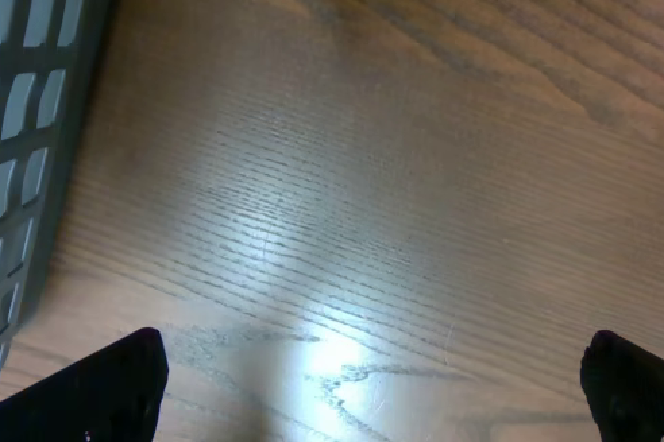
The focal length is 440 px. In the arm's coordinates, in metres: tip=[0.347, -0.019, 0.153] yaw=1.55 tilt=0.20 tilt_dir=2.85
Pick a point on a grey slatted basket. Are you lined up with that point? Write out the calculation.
Grey slatted basket: at (22, 4)
Going straight down, the gripper lands at: (354, 185)
Gap right in the image ≈ -0.111 m
Gap up in the image ≈ 0.082 m
Image right, in the arm's axes = (cos(yaw), sin(yaw)) = (cos(1.55), sin(1.55)) = (0.021, 1.000)
Image up, in the arm's axes = (-sin(yaw), cos(yaw)) = (-1.000, 0.021)
Move = gap right × image right + gap up × image up = -0.111 × (0.021, 1.000) + 0.082 × (-1.000, 0.021) = (-0.084, -0.109) m
Goal = tip + move = (0.347, -0.019) + (-0.084, -0.109) = (0.263, -0.128) m
Length of the move = √((-0.084)² + (-0.109)²) = 0.138 m
Lined up (within 0.02 m)? 0.138 ≥ 0.02, so no
